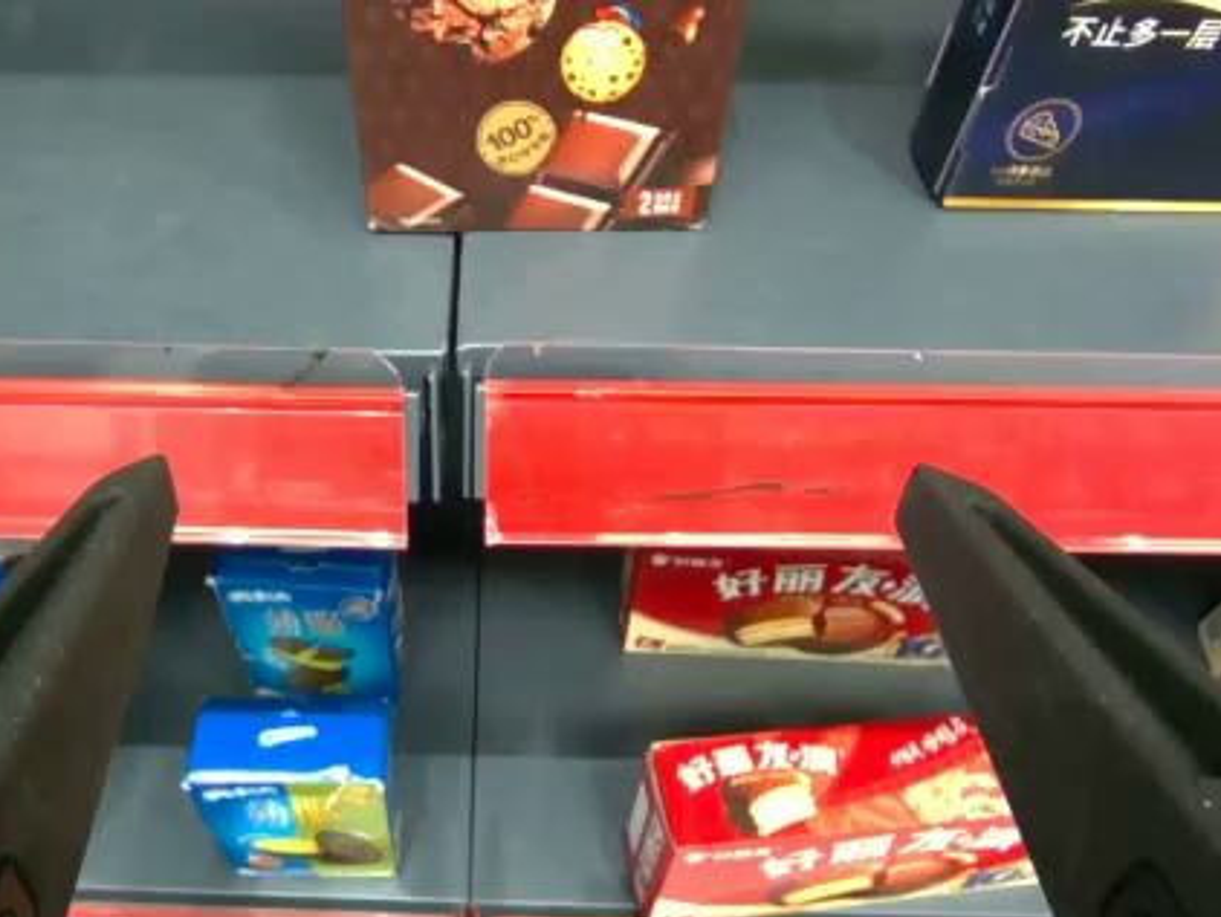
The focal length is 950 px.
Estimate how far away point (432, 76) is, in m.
0.223
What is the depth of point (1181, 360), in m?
0.217
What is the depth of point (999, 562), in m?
0.100
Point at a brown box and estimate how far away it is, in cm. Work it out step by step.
Location: (542, 102)
Edges: (357, 115), (724, 115)
Size in pixels = 724 - 357 = 367 px
Real size ≈ 8.9 cm
Distance from the camera = focal length · real size / size in pixels = 950 · 8.9 / 367 = 23.0 cm
